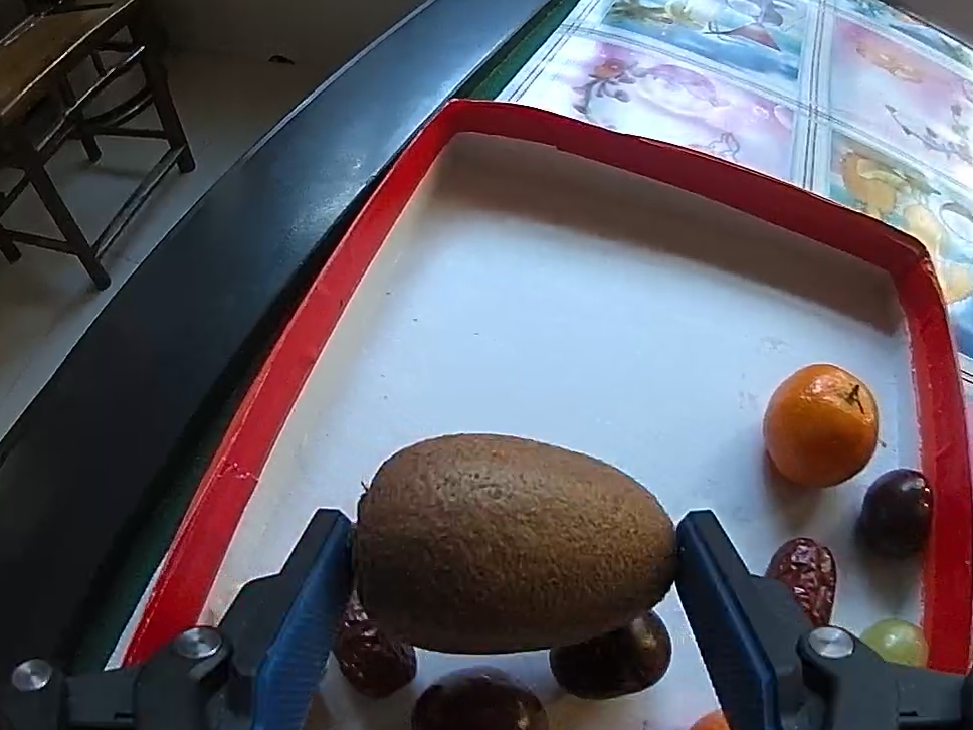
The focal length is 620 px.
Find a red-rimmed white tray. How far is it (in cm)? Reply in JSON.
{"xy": [940, 383], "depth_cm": 17.7}
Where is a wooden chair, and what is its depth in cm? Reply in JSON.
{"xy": [20, 71], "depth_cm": 76.7}
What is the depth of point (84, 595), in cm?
13.8
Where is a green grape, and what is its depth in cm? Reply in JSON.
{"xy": [897, 642], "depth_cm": 13.0}
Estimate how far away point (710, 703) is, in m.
0.139
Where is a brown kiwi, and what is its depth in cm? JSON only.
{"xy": [513, 544], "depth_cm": 9.4}
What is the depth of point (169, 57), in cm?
158.3
